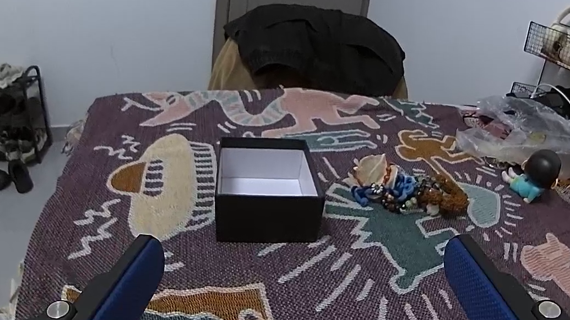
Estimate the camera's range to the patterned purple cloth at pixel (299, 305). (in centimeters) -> 27.0 centimeters
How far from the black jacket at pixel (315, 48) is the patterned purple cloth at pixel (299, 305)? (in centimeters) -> 70.3 centimeters
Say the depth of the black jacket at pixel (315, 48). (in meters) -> 0.861 meters
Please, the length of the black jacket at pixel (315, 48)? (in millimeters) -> 489 millimeters
